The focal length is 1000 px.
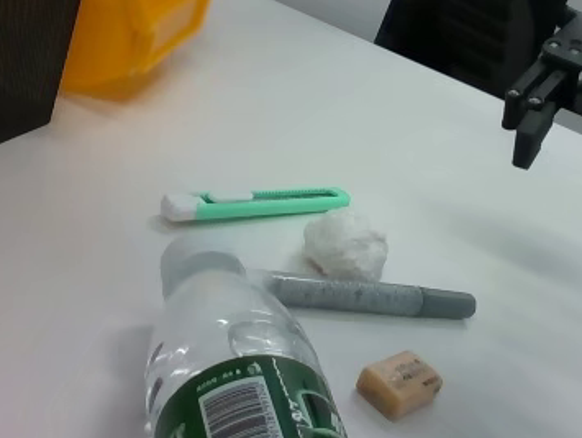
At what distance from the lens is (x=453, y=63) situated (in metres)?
1.693

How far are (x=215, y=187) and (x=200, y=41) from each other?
0.211 m

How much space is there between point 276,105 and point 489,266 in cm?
18.4

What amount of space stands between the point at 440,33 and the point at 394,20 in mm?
91

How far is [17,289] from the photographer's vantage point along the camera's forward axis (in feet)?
1.324

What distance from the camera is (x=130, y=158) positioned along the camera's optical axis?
0.527 metres

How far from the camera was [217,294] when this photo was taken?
35.6 centimetres

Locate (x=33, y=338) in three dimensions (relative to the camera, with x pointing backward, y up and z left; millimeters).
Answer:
(-382, -45, 97)

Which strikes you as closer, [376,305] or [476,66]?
[376,305]

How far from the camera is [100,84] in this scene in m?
0.559

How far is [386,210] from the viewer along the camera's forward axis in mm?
578

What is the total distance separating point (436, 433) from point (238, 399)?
14.0 cm

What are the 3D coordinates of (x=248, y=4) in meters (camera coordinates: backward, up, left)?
(-0.824, 0.179, 0.035)

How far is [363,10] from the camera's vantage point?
2.911ft

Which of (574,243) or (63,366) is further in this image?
(574,243)

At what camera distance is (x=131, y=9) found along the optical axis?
52.7 centimetres

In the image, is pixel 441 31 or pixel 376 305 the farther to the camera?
pixel 441 31

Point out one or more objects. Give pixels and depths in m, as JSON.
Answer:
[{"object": "knife", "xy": [254, 204], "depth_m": 0.510}]
